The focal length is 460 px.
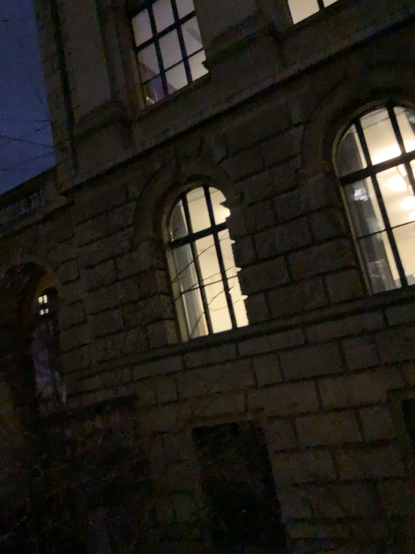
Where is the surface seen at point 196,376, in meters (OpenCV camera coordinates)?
(-0.04, 0.38, 1.66)

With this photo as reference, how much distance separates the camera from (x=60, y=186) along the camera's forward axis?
4.15 ft

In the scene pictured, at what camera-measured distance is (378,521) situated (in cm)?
168

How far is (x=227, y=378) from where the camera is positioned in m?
1.44

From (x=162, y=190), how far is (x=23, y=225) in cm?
48

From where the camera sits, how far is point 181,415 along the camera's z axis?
1530 mm

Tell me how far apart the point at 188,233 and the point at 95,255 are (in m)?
0.38

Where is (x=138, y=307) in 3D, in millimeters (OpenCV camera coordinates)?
(-181, 96, 1230)

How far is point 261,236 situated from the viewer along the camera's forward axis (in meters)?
1.07

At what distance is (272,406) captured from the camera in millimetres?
1350

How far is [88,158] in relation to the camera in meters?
1.16

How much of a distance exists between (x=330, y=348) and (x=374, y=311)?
22 cm

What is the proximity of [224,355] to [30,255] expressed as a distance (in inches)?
26.5

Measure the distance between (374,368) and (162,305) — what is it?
0.55m

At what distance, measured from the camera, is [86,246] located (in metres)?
1.34

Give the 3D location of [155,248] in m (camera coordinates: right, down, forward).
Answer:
(-0.12, -0.05, 1.12)

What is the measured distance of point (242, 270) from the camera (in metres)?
1.14
